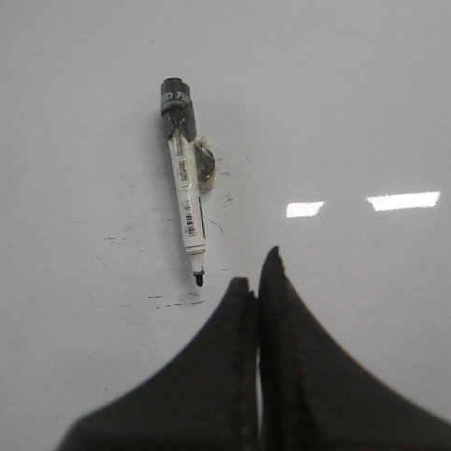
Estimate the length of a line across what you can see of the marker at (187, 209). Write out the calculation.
Physical size ≈ 13.6 cm
Opposite edges: (173, 78), (196, 284)
Apparent size = √((196 − 173)² + (284 − 78)²) = 207 px
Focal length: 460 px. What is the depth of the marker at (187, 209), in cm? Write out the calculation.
Distance from the camera = focal length × physical size / apparent size = 460 × 13.6 / 207 = 30.2 cm
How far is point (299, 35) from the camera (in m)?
0.336
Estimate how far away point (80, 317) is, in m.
0.315
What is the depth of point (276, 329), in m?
0.093
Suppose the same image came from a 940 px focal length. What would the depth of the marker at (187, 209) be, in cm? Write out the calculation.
Distance from the camera = focal length × physical size / apparent size = 940 × 13.6 / 207 = 61.8 cm
